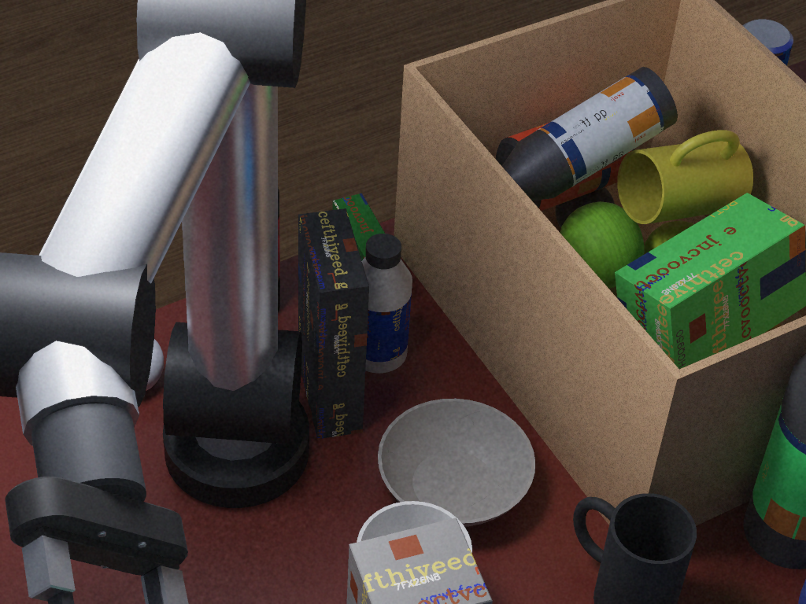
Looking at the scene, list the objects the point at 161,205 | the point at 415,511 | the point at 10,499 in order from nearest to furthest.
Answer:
the point at 10,499
the point at 161,205
the point at 415,511

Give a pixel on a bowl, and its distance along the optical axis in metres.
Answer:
(457, 458), 1.426 metres

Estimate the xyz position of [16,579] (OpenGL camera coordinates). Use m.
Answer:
(-0.305, -0.219, -1.328)

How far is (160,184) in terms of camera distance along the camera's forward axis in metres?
1.066

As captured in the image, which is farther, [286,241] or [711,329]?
[286,241]

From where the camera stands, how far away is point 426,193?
58.77 inches

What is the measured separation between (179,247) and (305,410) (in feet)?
3.876

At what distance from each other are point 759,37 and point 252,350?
0.647 m

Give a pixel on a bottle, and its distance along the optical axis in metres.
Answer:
[592,135], 1.455 metres

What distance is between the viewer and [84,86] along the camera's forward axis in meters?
2.809

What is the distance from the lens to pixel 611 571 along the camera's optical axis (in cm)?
128.3

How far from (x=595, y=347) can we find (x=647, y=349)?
77 mm

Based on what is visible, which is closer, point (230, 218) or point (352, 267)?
point (230, 218)

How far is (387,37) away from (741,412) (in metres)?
1.753

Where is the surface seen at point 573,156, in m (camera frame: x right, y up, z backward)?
(0.147, 0.125, -1.451)

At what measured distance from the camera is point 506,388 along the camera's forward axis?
1.481 metres

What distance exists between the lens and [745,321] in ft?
4.778

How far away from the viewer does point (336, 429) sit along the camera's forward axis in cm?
143.4

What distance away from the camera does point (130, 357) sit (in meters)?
1.034
